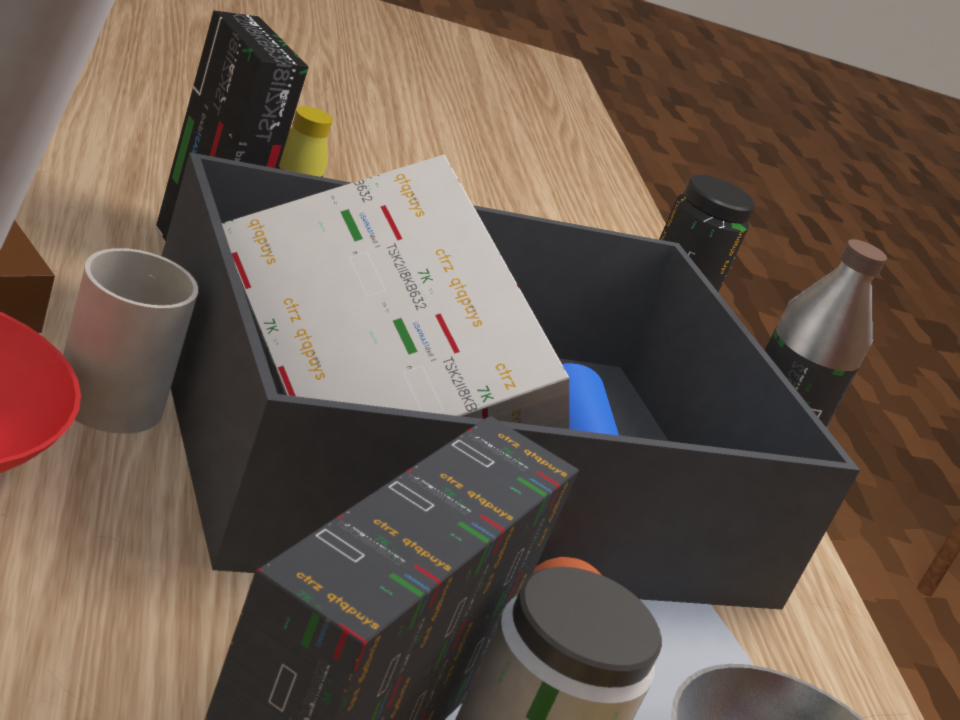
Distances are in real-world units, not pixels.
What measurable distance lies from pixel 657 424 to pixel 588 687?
0.48 metres

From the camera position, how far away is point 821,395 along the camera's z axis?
111.6 cm

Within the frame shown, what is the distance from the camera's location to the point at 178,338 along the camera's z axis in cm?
94.2

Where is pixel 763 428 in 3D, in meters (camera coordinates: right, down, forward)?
(0.200, 0.048, 1.075)

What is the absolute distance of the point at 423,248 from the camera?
3.215ft

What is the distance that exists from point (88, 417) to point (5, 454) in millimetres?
74

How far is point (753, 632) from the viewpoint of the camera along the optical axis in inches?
39.57

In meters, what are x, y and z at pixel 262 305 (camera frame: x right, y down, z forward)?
(-0.136, -0.034, 0.956)

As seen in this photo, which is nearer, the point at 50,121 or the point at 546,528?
the point at 50,121

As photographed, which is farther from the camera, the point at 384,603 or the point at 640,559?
the point at 640,559

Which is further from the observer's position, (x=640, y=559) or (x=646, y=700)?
(x=640, y=559)

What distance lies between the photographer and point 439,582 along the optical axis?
0.67m

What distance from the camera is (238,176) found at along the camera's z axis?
1067 millimetres

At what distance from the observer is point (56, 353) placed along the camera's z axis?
3.049ft

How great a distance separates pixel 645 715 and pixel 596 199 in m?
0.79

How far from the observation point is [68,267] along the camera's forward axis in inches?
43.60

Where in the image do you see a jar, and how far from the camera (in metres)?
(566, 652), 0.731 metres

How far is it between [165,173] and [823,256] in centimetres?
277.1
